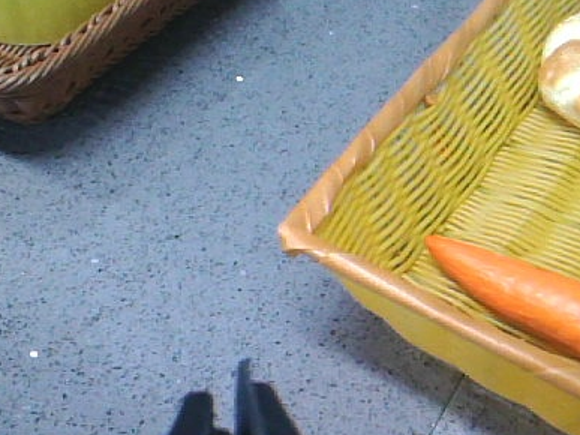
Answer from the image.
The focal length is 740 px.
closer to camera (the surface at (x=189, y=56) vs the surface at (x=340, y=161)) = surface at (x=340, y=161)
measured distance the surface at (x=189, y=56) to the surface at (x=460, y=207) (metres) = 0.224
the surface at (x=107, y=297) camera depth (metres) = 0.373
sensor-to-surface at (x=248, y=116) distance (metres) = 0.478
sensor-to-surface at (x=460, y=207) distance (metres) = 0.408
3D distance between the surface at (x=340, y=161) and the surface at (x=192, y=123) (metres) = 0.161
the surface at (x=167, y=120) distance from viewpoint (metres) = 0.471
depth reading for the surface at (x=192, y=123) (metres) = 0.471
